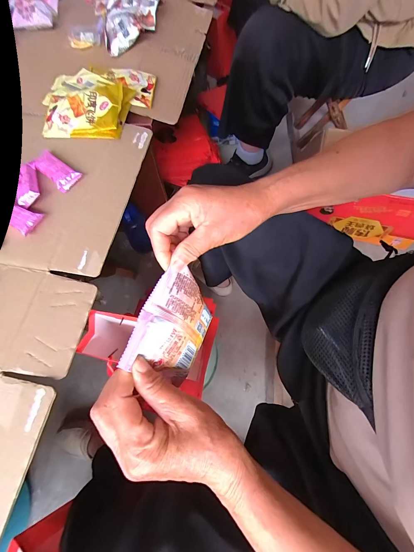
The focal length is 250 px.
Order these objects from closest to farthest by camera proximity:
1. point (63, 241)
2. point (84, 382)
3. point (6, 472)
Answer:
point (6, 472) → point (63, 241) → point (84, 382)

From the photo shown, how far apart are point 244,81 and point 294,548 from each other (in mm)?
782

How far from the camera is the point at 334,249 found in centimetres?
35.4

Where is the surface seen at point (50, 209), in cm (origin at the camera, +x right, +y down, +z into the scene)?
(-25.5, -10.9, 40.1)

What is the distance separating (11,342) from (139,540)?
273 mm

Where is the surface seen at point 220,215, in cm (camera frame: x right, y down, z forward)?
(1.3, -5.7, 23.0)

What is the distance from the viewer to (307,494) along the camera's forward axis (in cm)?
26.8

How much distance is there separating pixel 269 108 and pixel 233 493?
2.542 feet

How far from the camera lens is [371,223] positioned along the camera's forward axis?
76.4 centimetres

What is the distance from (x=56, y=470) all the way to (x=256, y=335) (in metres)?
0.67

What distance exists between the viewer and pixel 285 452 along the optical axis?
0.32 meters

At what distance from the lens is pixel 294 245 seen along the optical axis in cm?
35.2

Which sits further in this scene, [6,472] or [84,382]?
[84,382]

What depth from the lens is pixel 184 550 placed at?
0.828 ft

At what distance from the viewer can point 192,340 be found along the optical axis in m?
0.25

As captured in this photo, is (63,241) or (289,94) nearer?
(63,241)

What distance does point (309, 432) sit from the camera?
0.32 meters

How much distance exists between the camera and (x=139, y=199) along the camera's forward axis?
78.6 cm

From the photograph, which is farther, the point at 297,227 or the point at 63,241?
the point at 63,241

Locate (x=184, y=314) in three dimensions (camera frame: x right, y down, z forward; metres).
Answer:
(-0.022, 0.039, 0.245)

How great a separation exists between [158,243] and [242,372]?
0.61 meters

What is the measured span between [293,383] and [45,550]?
500mm

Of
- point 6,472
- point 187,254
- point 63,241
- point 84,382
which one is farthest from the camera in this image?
point 84,382
